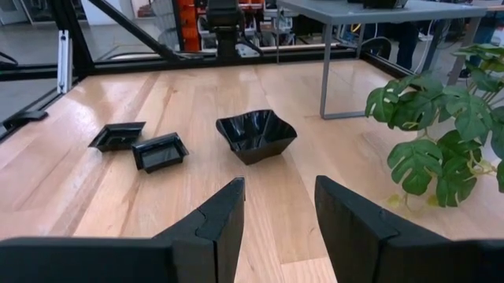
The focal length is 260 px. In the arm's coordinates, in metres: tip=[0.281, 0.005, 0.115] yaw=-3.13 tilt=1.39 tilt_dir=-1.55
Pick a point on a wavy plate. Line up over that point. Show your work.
Wavy plate: at (256, 135)
Spot straight below the gripper: below the image
Error right in the image ~ -0.009 m
Error up in the image ~ 0.236 m
Image right, in the arm's axes = (cos(yaw), sin(yaw)) = (cos(-3.13), sin(-3.13)) = (-1.000, -0.012)
Image up, in the arm's axes = (-sin(yaw), cos(yaw)) = (0.012, -1.000)
Move = error right * image right + error up * image up = -0.009 * (-1.000, -0.012) + 0.236 * (0.012, -1.000) = (0.012, -0.236) m
Goal = tip + move = (0.281, 0.005) + (0.012, -0.236) = (0.293, -0.231) m
Distance to move = sqrt(0.012**2 + (-0.236)**2) = 0.236 m
Lined up to begin with (within 0.02 m)? 0.236 >= 0.02, so no
